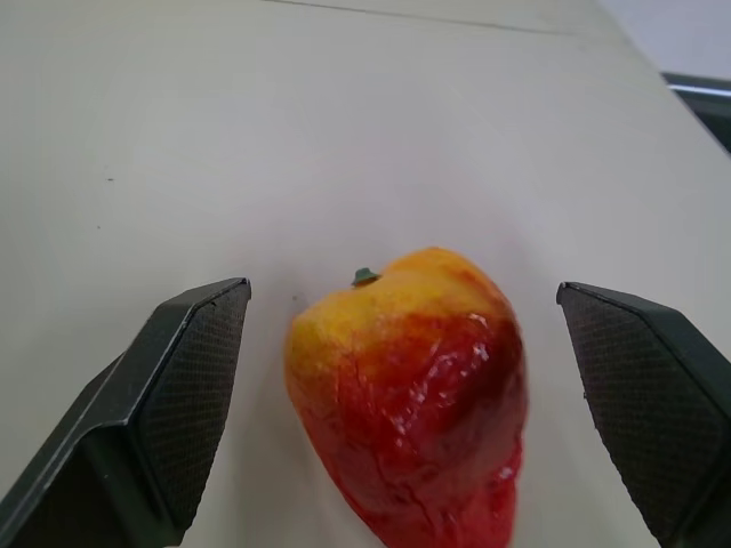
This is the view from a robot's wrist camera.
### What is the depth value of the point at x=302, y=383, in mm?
About 88 mm.

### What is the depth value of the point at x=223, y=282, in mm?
About 95 mm.

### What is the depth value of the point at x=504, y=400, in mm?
About 89 mm.

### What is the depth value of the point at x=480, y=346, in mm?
About 85 mm.

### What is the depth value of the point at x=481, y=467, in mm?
About 87 mm.

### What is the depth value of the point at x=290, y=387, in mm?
About 94 mm.

